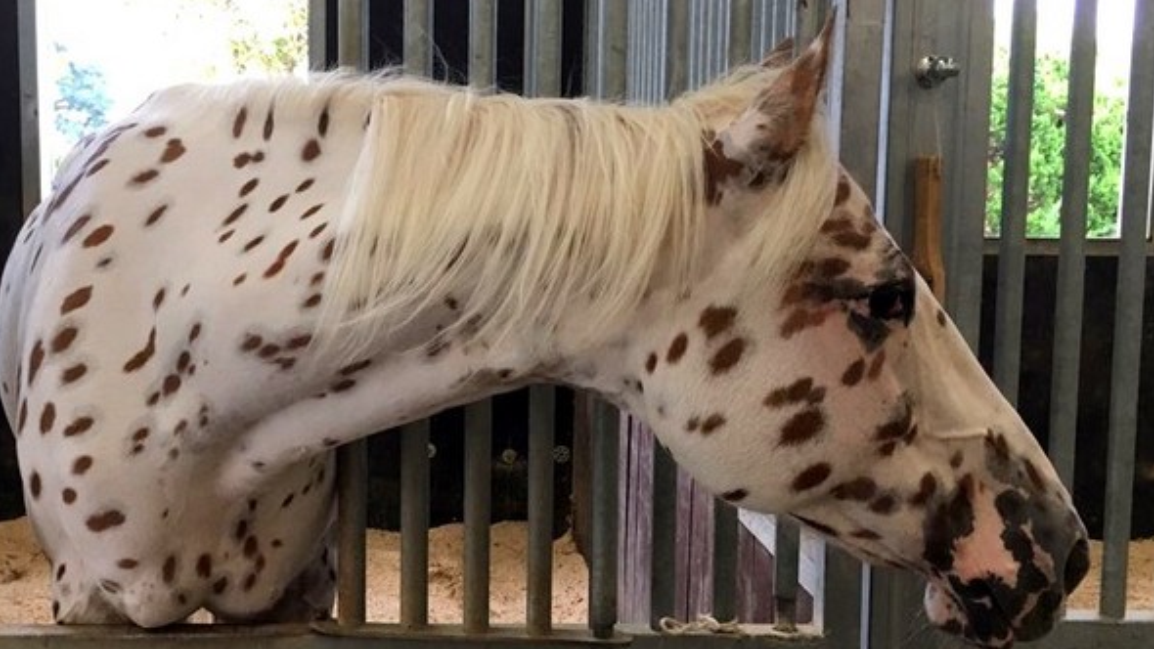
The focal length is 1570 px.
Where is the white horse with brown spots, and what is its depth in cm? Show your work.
Position in the image: (474, 296)
Endpoints: (4, 303), (975, 358)
Span in pixels = √((975 - 4)² + (358 - 303)²) = 973 px
True span ≈ 114.5 cm
Depth = focal length · true span / span in pixels = 1570 · 114.5 / 973 = 184.8 cm
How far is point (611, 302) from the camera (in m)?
1.803
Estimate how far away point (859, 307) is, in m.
1.820
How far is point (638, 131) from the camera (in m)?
1.861
